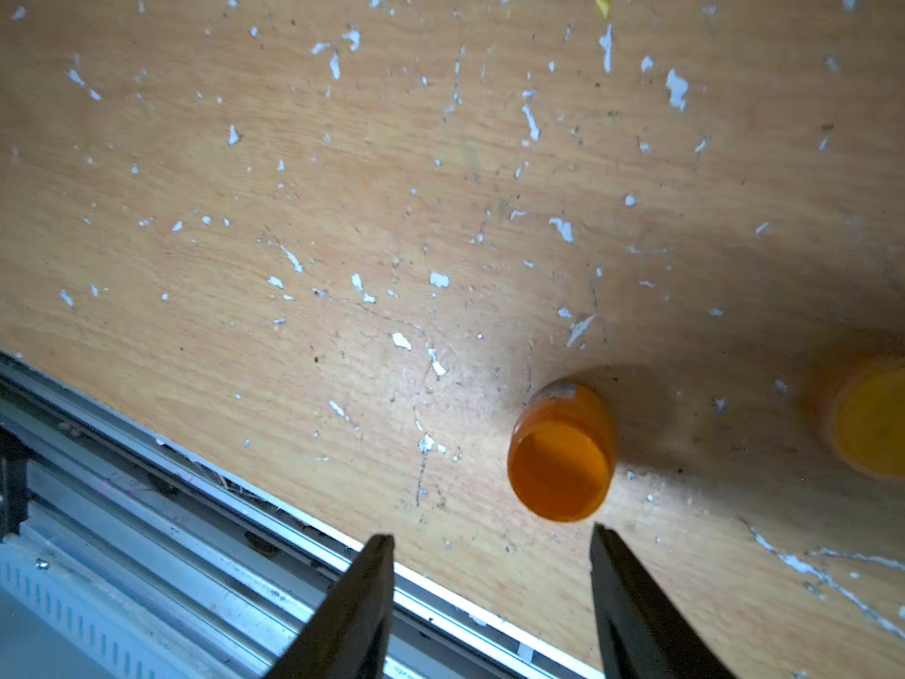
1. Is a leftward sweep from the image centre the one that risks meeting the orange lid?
No.
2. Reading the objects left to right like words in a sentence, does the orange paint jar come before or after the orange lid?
Before.
